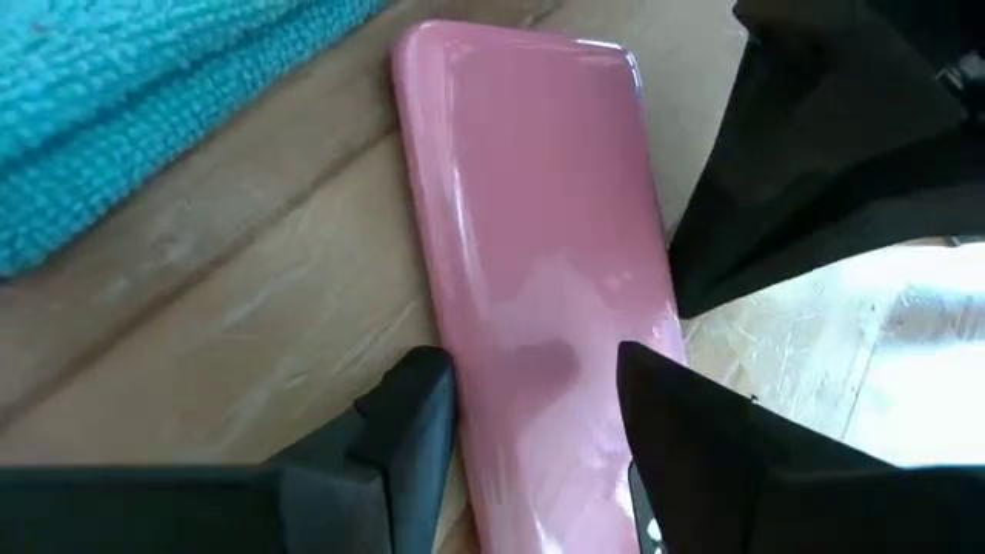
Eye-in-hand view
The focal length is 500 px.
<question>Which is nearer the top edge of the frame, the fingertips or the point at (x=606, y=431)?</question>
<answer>the fingertips</answer>
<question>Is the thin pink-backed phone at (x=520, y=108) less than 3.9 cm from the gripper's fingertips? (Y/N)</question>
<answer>N</answer>
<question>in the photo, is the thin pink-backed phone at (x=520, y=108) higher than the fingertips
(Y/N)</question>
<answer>Y</answer>
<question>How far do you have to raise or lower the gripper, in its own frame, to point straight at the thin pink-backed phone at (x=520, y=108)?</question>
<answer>up by 5.4 cm</answer>
